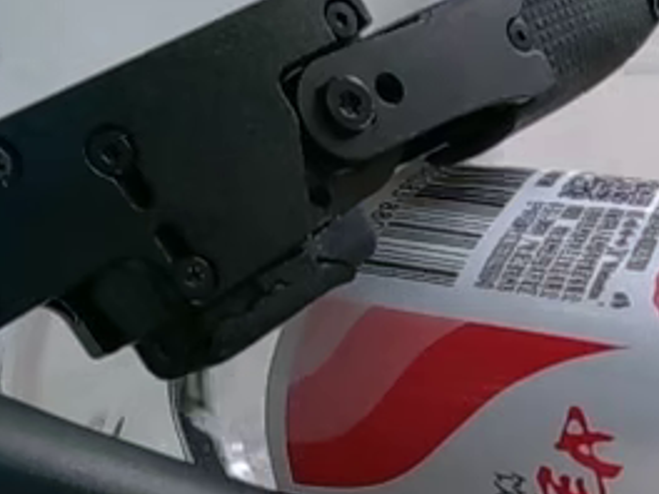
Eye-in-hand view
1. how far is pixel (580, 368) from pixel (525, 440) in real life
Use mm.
About 9 mm.
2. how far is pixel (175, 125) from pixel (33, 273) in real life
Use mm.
About 17 mm.
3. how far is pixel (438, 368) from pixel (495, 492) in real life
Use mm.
About 14 mm.
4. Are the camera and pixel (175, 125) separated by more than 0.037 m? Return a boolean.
True
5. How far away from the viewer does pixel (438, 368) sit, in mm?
About 97 mm.
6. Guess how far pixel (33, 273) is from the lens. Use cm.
About 7.9 cm.
